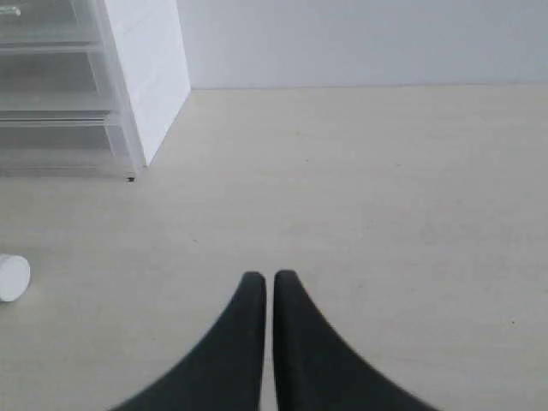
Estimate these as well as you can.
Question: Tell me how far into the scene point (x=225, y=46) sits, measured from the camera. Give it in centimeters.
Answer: approximately 63.6cm

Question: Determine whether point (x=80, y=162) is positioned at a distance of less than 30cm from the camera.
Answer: no

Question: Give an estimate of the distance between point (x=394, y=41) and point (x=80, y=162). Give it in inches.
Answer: approximately 17.9in

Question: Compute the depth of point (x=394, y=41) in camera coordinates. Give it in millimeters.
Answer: approximately 615mm

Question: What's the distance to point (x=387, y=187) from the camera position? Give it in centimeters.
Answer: approximately 43.5cm

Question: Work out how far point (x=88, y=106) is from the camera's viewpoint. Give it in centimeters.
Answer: approximately 44.7cm

